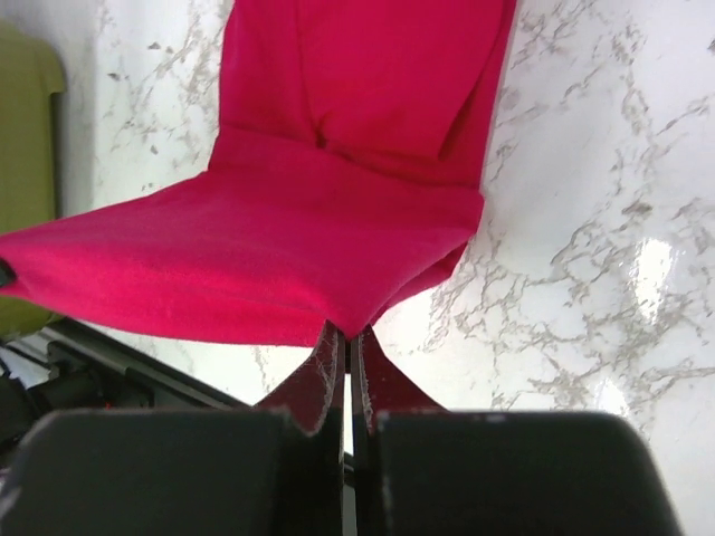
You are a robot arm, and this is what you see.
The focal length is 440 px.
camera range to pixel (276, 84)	315 mm
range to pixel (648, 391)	246 mm
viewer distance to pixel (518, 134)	258 mm
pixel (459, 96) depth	259 mm
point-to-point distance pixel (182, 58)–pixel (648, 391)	428 mm
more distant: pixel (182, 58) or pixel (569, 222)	pixel (182, 58)
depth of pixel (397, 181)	287 mm
